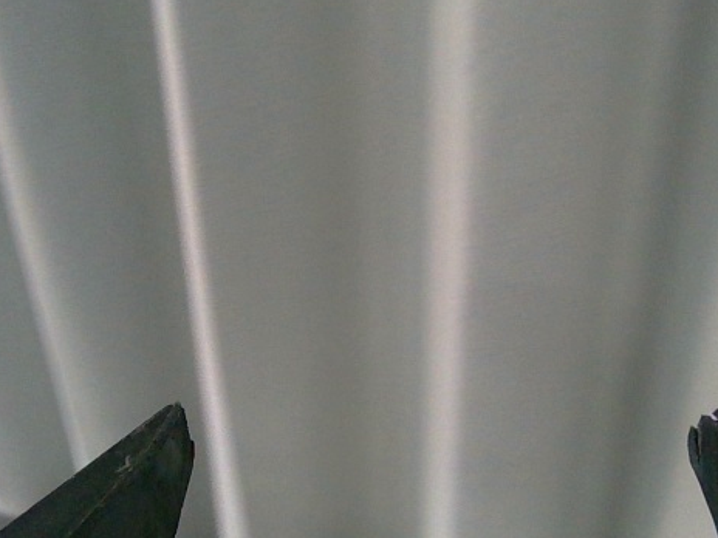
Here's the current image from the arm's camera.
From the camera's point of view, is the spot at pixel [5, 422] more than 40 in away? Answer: no
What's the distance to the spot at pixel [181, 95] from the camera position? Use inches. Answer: ~12.9 in
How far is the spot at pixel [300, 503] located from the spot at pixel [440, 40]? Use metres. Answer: ~0.317 m
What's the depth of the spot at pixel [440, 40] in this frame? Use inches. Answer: ~10.9 in
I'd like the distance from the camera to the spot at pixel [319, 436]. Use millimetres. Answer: ~414 mm
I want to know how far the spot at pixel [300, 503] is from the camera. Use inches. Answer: ~16.9 in
